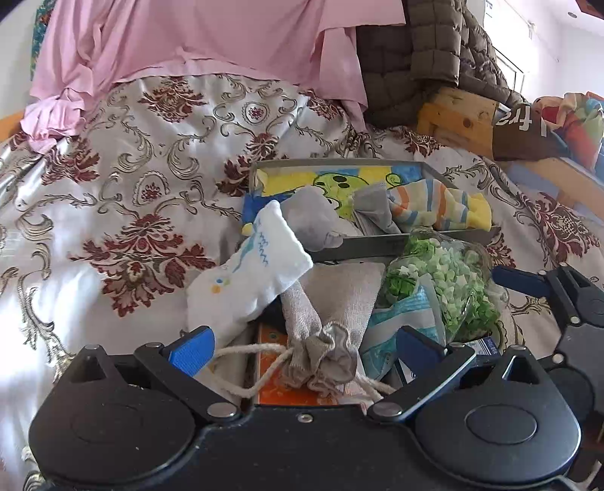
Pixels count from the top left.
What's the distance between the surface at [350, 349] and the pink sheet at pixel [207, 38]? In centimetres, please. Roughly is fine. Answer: About 100 cm
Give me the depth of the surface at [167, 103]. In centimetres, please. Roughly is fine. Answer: About 50 cm
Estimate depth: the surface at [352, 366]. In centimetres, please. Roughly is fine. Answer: About 15 cm
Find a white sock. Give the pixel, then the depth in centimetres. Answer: [248, 275], 18 cm
